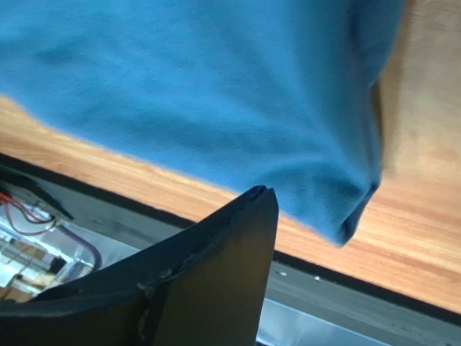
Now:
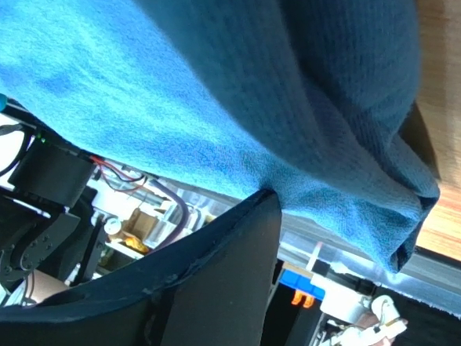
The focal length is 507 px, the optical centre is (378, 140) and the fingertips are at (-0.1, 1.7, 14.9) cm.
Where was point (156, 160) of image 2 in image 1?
[128, 139]
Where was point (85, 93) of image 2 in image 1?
[83, 65]
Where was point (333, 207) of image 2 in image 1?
[289, 184]
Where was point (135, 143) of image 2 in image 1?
[112, 121]
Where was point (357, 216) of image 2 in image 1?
[313, 191]
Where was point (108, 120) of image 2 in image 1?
[94, 95]
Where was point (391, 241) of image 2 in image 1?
[342, 211]
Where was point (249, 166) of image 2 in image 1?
[225, 143]
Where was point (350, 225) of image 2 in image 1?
[304, 202]
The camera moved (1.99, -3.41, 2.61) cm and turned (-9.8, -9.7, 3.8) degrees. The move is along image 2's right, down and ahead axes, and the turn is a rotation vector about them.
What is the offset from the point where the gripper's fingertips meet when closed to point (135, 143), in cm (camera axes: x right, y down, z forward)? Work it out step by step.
Same point in image 1: (112, 121)
Lens distortion: small
Corrected for the turn = (112, 121) rotated by (9.8, 9.7, -3.8) degrees = (207, 51)
Disparity in y = 51 - 143 = -92 px
Pixels from centre = 51 - 140 = -89 px
Depth = (focal length · move down - pixels from centre · move ahead) / disparity = (507 · (-3.41) - (-89) · 2.61) / (-92) = (-1728.87 - (-232.29)) / (-92) = -1496.58 / (-92) = 16.3 cm
Right of the camera = (x - centre x) · depth / focal length = (135 - 378) · 16.3 / 507 = -7.8 cm
Down from the camera = (y - centre y) · depth / focal length = (143 - 140) · 16.3 / 507 = 0.1 cm
From the fingertips = (right, down, depth) - fingertips = (-7.8, 0.1, 16.3) - (-0.1, 1.7, 14.9) = (-7.7, -1.6, 1.4) cm
Between the fingers? no
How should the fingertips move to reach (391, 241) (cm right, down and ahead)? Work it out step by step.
Same point in image 1: (342, 211)
Lens distortion: small
Corrected for the turn = (342, 211) rotated by (9.8, 9.7, -3.8) degrees = (430, 123)
Disparity in y = 123 - 241 = -118 px
Pixels from centre = 123 - 140 = -17 px
Depth = (focal length · move down - pixels from centre · move ahead) / disparity = (507 · (-3.41) - (-17) · 2.61) / (-118) = (-1728.87 - (-44.37)) / (-118) = -1684.5 / (-118) = 14.3 cm
Right of the camera = (x - centre x) · depth / focal length = (391 - 378) · 14.3 / 507 = 0.4 cm
Down from the camera = (y - centre y) · depth / focal length = (241 - 140) · 14.3 / 507 = 2.8 cm
From the fingertips = (right, down, depth) - fingertips = (0.4, 2.8, 14.3) - (-0.1, 1.7, 14.9) = (0.5, 1.1, -0.6) cm
Between the fingers? yes
